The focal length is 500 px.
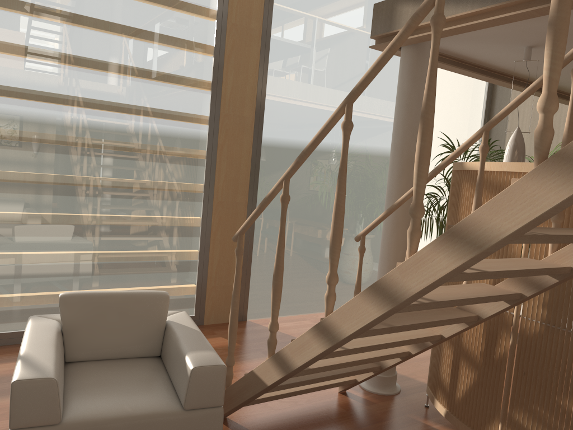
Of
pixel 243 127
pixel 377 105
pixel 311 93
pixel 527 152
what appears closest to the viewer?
pixel 243 127

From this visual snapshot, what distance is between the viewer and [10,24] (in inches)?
138

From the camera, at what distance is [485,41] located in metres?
3.33

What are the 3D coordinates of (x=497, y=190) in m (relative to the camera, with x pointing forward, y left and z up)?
(2.69, -1.14, 0.13)

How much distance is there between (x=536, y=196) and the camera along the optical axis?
135 cm

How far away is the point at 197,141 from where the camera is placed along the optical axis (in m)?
4.39

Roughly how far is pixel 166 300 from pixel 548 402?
2043 millimetres

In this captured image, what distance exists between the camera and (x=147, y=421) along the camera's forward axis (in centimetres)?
217

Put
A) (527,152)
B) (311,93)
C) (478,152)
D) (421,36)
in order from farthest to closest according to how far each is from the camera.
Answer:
(478,152), (527,152), (311,93), (421,36)

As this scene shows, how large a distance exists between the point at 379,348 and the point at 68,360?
1.61 metres

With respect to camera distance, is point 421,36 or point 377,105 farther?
point 377,105

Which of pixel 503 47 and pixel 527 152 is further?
pixel 527 152

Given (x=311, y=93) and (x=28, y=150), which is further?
(x=311, y=93)

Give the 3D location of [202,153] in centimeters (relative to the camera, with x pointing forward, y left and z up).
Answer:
(443, 75, 55)

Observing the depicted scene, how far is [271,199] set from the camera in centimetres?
254

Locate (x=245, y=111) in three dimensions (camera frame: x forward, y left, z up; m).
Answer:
(4.61, 0.38, 0.96)

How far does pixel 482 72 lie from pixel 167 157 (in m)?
2.73

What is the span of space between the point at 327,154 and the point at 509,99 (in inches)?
111

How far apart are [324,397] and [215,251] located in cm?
180

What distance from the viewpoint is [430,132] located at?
169 centimetres

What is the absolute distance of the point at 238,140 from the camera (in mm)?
4604

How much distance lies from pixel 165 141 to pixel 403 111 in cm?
202

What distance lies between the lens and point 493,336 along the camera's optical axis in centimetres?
266
